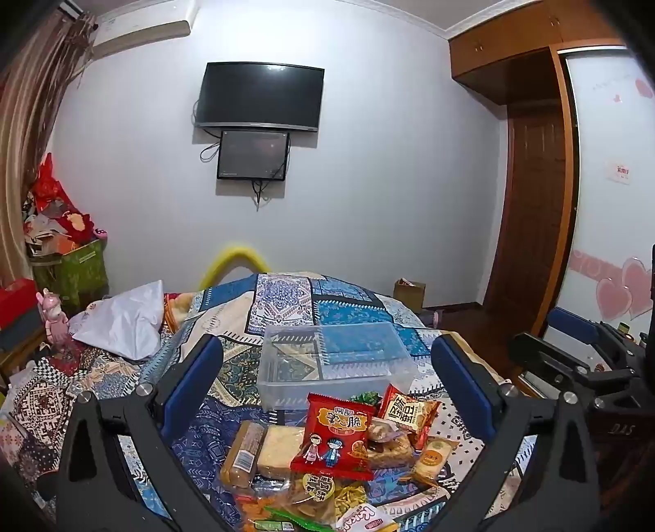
### What is the depth value of the surface at (x=154, y=108) in m?
1.05

### In terms of distance from the camera, does the surface at (x=153, y=153) exceed the surface at (x=327, y=439)? Answer yes or no.
Yes.

### camera to the surface at (x=201, y=197) distance pls
Use m.
1.32

### When you look at this picture and think about how far things are from the camera, which would you say is nearer, the surface at (x=262, y=131) or the surface at (x=471, y=274)?
surface at (x=262, y=131)

### What's the depth of the surface at (x=419, y=69) in this frame in m?
1.38

### how far the surface at (x=419, y=69) from the surface at (x=201, y=197)
Use m.
1.80

### Straight-line distance, the surface at (x=471, y=274) to the surface at (x=262, y=131) in m?
2.05

